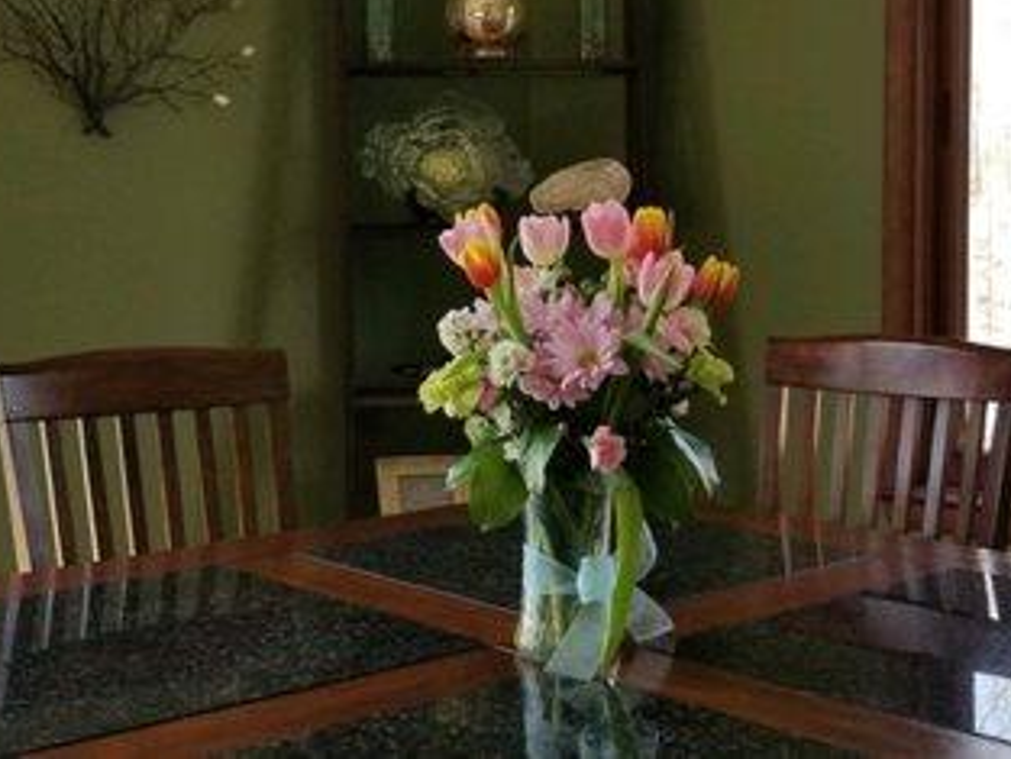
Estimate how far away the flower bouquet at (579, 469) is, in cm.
128.5
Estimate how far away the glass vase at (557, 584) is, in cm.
131.0
